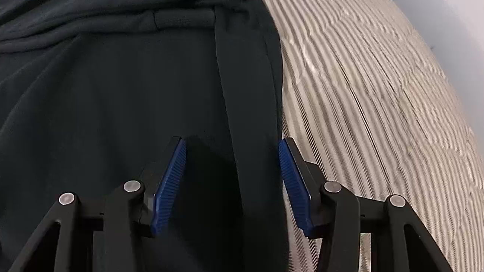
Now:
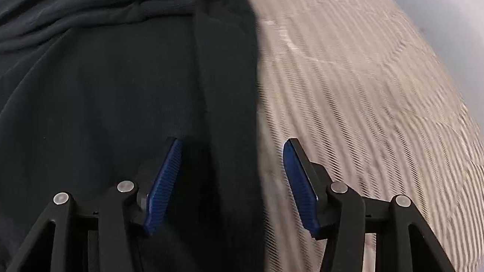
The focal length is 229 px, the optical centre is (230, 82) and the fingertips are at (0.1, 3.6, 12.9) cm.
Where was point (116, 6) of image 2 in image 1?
[130, 14]
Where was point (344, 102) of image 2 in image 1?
[361, 126]
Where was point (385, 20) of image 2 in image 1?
[399, 41]
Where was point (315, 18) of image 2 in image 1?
[333, 38]
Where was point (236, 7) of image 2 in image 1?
[256, 23]
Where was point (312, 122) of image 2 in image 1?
[330, 145]
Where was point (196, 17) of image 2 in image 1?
[215, 31]
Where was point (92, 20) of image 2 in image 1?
[103, 27]
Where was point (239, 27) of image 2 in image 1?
[260, 43]
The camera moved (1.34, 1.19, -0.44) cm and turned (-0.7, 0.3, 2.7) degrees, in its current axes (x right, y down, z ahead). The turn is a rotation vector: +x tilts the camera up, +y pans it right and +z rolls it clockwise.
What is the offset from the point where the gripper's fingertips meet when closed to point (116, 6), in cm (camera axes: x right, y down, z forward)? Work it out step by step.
Same point in image 1: (130, 14)
Lens distortion: too large to triangulate
Estimated depth: about 19.0 cm
Right of the camera: about -10.8 cm
Down from the camera: about -7.2 cm
Offset = (right, down, depth) - fingertips = (-10.8, -7.2, 19.0) - (0.1, 3.6, 12.9) = (-10.9, -10.8, 6.1) cm
Would closing now pinch that exact spot? no
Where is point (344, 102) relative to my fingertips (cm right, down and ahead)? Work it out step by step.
Same point in image 1: (361, 126)
Lens distortion: too large to triangulate
Estimated depth: about 14.7 cm
Right of the camera: about 8.1 cm
Down from the camera: about 1.4 cm
Offset = (right, down, depth) - fingertips = (8.1, 1.4, 14.7) - (0.1, 3.6, 12.9) = (8.0, -2.2, 1.8) cm
Would closing now pinch that exact spot? no
